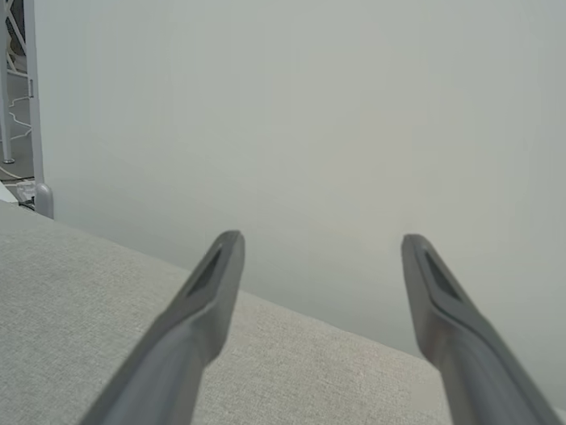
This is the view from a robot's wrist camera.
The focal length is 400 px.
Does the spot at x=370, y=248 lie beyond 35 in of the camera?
No.
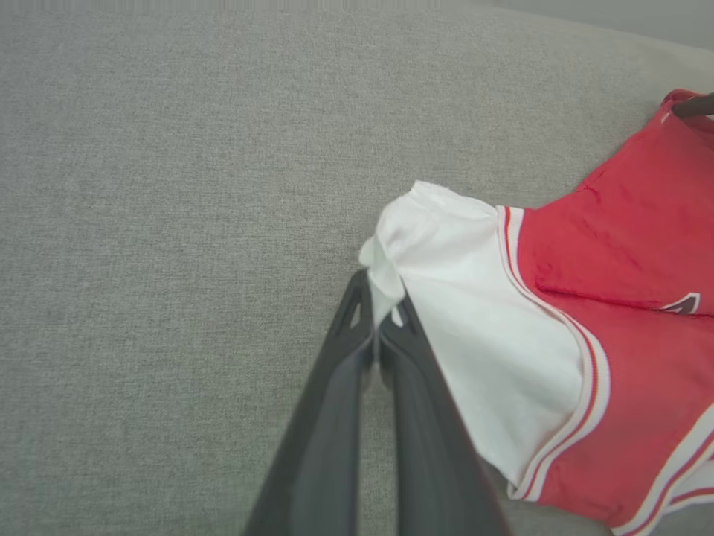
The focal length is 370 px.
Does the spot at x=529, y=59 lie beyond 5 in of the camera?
Yes.
